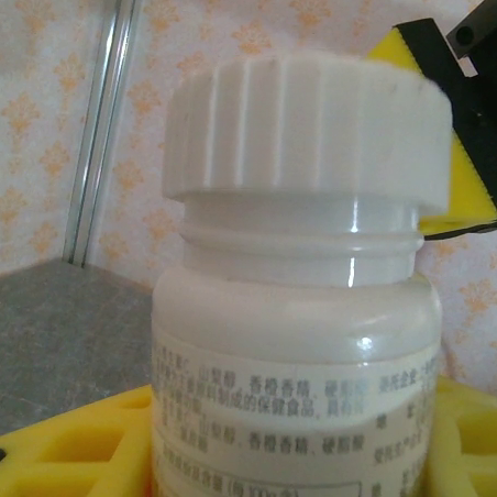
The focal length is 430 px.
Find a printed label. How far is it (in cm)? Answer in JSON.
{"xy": [247, 428], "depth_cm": 5.2}
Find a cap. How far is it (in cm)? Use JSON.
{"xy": [311, 122], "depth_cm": 5.2}
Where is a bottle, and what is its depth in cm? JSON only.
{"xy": [296, 323], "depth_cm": 5.0}
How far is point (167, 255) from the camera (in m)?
0.706
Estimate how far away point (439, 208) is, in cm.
6.3
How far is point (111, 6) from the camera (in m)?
0.615
